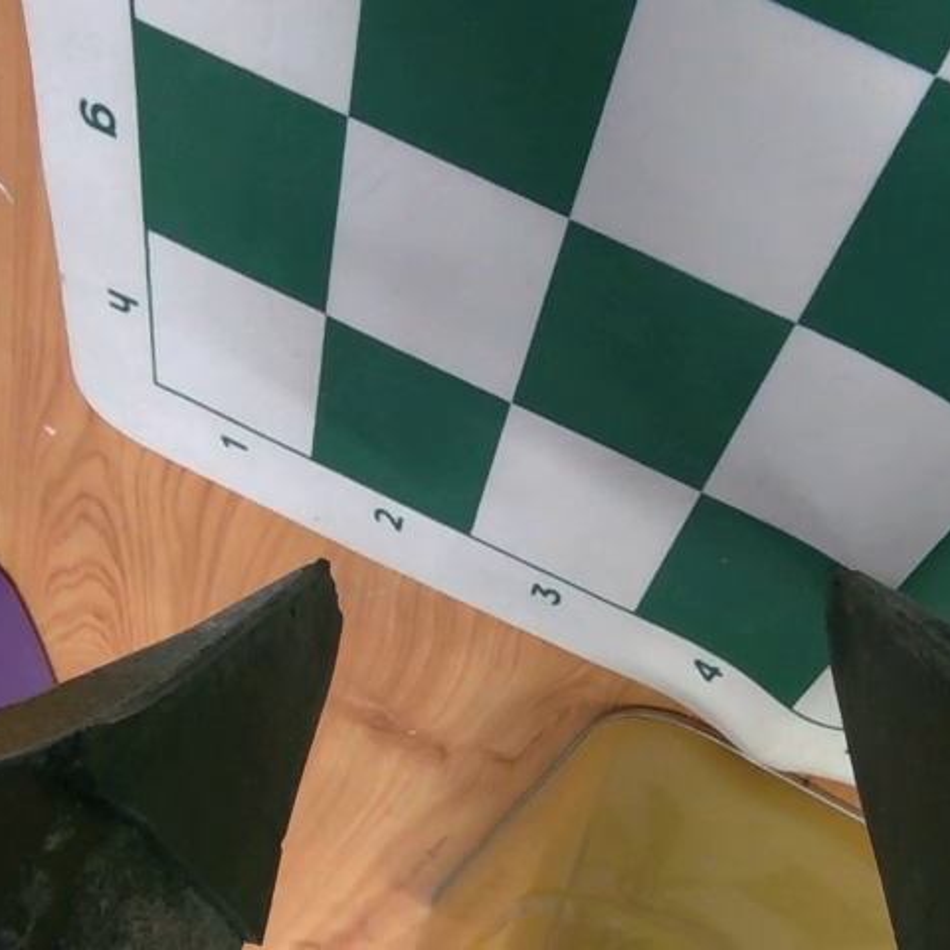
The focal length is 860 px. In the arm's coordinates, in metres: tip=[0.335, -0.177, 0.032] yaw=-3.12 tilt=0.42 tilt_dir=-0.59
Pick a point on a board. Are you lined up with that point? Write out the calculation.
Board: pixel (664, 305)
Going straight down, the gripper lands at: (613, 523)
Gap right in the image ≈ 0.007 m
Gap up in the image ≈ 0.047 m
Image right, in the arm's axes = (cos(yaw), sin(yaw)) = (cos(-3.12), sin(-3.12)) = (-1.000, -0.022)
Image up, in the arm's axes = (-sin(yaw), cos(yaw)) = (0.022, -1.000)
Move = gap right * image right + gap up * image up = 0.007 * (-1.000, -0.022) + 0.047 * (0.022, -1.000) = (-0.006, -0.047) m
Goal = tip + move = (0.335, -0.177) + (-0.006, -0.047) = (0.329, -0.224) m
Length of the move = sqrt((-0.006)^2 + (-0.047)^2) = 0.047 m
Lined up (within 0.02 m)? 0.047 >= 0.02, so no
